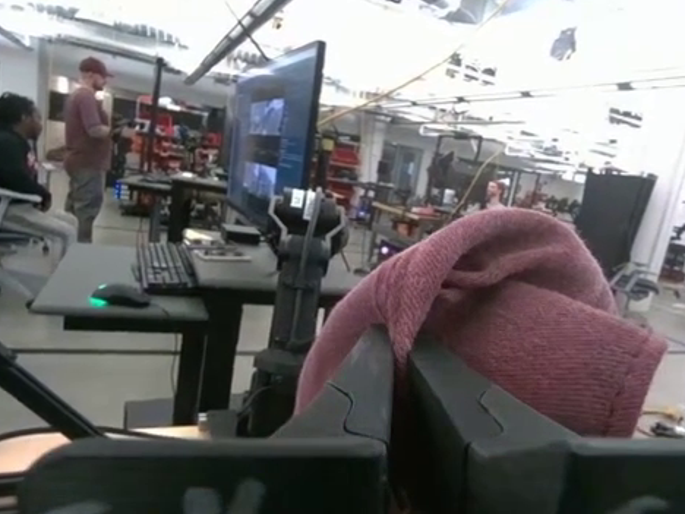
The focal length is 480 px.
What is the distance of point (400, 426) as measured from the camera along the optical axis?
9.2cm

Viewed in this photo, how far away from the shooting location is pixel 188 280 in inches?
47.36

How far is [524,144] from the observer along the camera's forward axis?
5106 millimetres

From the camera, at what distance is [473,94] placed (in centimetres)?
488.4

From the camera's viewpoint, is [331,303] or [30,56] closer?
[331,303]

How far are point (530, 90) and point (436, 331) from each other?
5299 millimetres

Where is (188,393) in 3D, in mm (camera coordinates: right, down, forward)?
(-427, 376, 1317)

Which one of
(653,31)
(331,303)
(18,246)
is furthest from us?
(653,31)

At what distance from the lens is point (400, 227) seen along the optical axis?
5145mm

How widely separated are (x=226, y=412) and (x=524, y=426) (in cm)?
79.0

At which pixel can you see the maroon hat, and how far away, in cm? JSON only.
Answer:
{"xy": [401, 333], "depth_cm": 9.6}

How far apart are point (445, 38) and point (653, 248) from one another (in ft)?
9.946

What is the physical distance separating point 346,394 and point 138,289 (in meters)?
1.168

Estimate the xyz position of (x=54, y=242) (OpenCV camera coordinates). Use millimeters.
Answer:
(-1926, -98, 3190)

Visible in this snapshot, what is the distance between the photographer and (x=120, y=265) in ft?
4.283

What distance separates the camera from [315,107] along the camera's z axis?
3.099 feet

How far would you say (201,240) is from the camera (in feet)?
4.751

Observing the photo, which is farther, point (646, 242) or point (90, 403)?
point (646, 242)
